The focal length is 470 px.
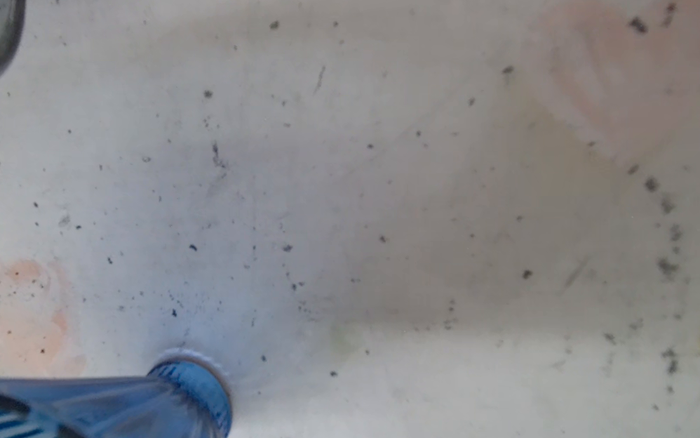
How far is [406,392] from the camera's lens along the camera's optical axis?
13.5cm

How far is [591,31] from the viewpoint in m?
0.118

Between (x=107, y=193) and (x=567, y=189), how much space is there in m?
0.119

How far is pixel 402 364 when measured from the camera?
0.133m

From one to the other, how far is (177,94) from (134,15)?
0.072ft

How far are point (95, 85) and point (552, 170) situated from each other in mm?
118

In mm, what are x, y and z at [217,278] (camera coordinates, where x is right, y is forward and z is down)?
(-39, 131, 16)

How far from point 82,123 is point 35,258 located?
45mm

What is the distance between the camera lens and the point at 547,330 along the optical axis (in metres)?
0.130

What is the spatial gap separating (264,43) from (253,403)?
9.6cm

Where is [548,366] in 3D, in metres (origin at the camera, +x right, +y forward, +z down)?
(0.048, 0.132, 0.036)

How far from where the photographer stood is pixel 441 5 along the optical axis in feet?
0.386

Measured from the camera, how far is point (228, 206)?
0.418 feet

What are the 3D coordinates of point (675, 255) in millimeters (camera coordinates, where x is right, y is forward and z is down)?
(70, 126, 9)

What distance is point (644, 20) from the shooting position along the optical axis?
0.118 meters

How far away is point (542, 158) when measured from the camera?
4.84 inches

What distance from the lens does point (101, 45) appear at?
0.397 ft

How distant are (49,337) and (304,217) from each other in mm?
95
